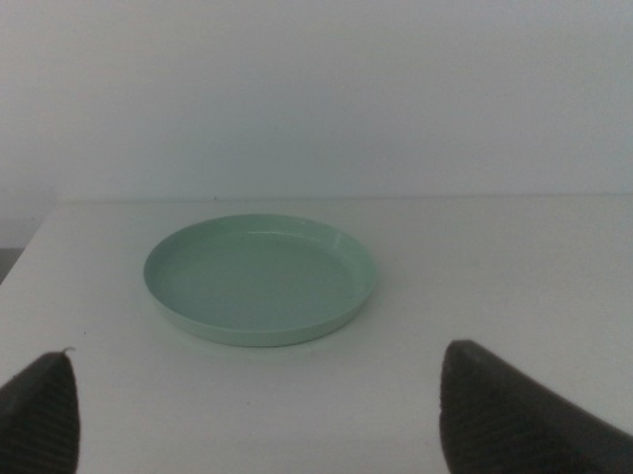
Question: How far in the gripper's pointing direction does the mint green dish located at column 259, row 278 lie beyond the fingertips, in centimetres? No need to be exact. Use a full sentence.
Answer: Measured along the approach axis, the fingertips are short of the mint green dish located at column 259, row 278 by 34 cm.

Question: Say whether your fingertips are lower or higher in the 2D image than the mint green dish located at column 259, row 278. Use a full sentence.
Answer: In the 2D image, the fingertips appear lower than the mint green dish located at column 259, row 278.

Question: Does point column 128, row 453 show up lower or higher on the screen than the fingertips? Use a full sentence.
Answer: Point column 128, row 453 is lower in the image.

